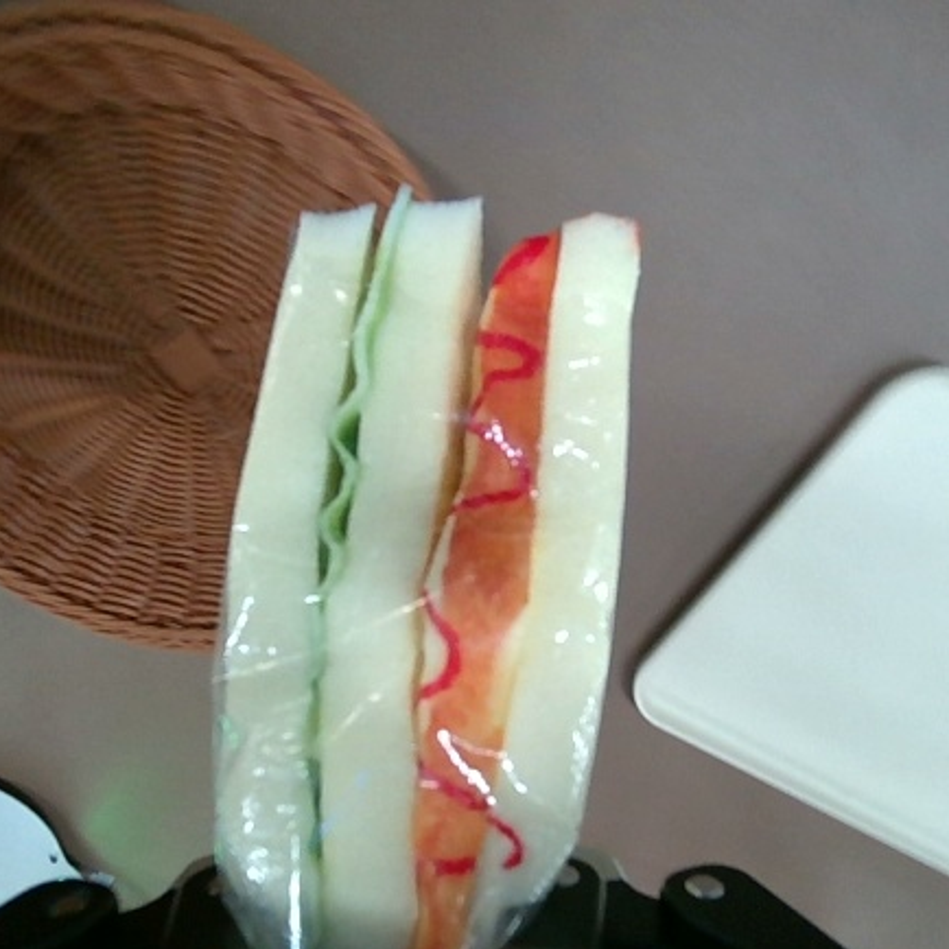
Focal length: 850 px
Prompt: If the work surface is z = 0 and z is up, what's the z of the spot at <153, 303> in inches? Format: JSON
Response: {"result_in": 0.6}

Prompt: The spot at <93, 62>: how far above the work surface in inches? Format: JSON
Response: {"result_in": 1.5}

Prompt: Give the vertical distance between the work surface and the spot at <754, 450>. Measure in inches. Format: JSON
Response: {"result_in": 0.0}

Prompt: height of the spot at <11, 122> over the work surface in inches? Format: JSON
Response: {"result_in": 1.0}

